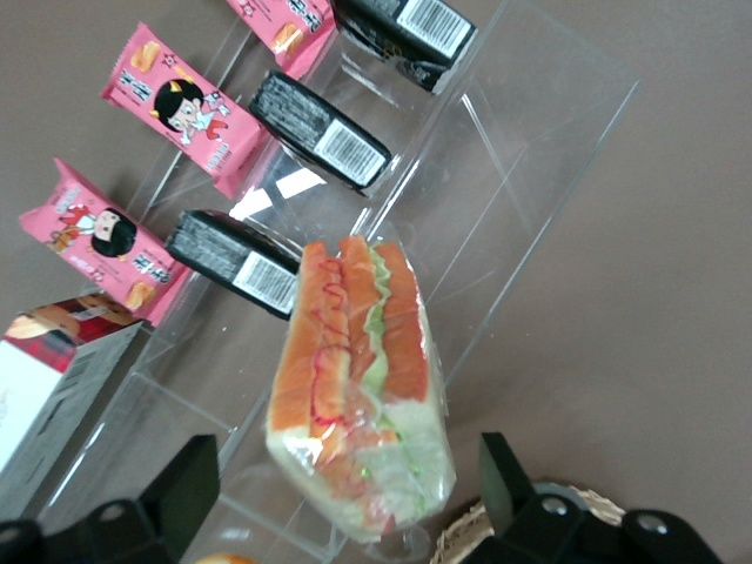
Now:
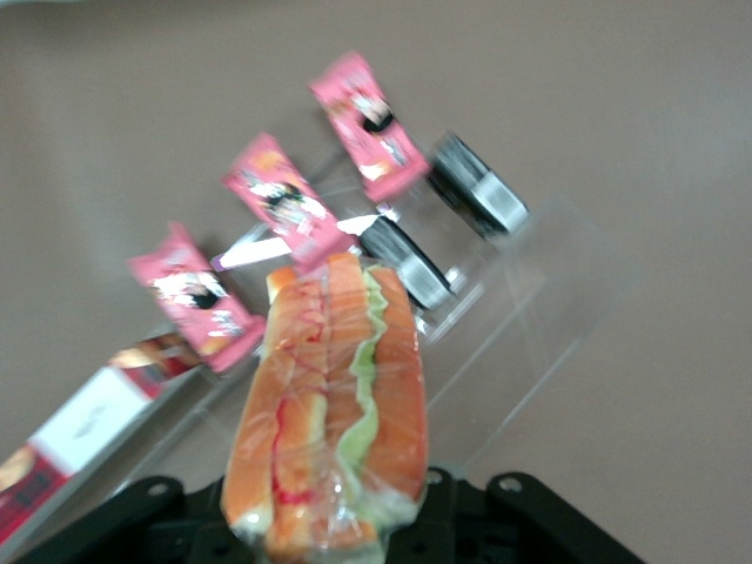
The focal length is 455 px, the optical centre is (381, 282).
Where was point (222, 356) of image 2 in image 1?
[155, 307]
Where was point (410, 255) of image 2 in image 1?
[332, 123]
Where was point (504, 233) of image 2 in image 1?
[449, 66]
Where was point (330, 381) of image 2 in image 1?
moved
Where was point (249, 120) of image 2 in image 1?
[132, 21]
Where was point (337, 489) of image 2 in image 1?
moved
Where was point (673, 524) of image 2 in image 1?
[719, 399]
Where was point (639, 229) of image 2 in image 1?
[636, 59]
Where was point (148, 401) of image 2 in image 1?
[65, 372]
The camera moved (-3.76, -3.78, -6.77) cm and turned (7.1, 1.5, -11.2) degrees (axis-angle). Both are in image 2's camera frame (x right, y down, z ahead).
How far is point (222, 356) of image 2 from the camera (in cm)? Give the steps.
Match in image 1: (155, 307)
Lens distortion: small
Without the rotation = (155, 307) rotated by (-7.1, -1.5, 11.2) degrees = (132, 318)
Shift in x = 132 − 222 = -90 px
Pixels from centre = 132 − 381 = -249 px
Depth = (focal length × move right − pixels from centre × move ahead) ÷ shift = (455 × (-3.76) − (-249) × (-6.77)) ÷ (-90) = (-1710.8 − 1685.73) ÷ (-90) = -3396.53 ÷ (-90) = 37.7 cm
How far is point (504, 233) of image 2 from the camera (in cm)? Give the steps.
Match in image 1: (449, 66)
Lens distortion: small
Without the rotation = (449, 66) rotated by (-7.1, -1.5, 11.2) degrees = (467, 147)
Shift in y = 147 − 233 = -86 px
Pixels from centre = 147 − 282 = -135 px
Depth = (focal length × move down − pixels from centre × move ahead) ÷ shift = (455 × (-3.78) − (-135) × (-6.77)) ÷ (-86) = (-1719.9 − 913.95) ÷ (-86) = -2633.85 ÷ (-86) = 30.6 cm
